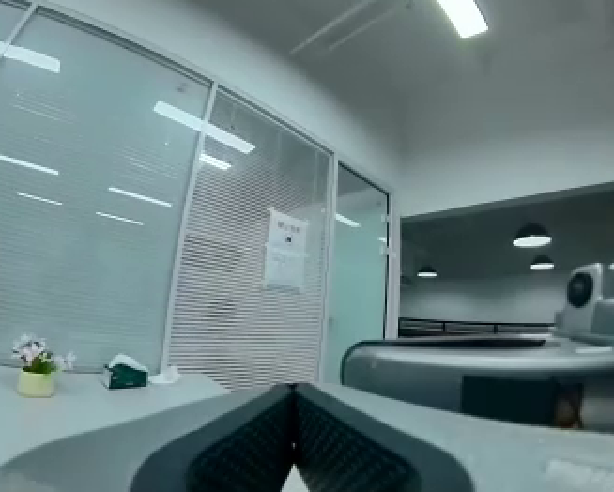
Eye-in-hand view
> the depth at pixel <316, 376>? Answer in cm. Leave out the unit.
180.6
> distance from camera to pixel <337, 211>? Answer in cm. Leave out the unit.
213.8
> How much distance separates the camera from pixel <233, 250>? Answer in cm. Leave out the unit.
146.3
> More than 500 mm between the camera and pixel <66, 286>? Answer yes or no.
yes
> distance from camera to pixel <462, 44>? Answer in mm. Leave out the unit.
2048
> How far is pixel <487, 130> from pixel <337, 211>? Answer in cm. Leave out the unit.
159.7
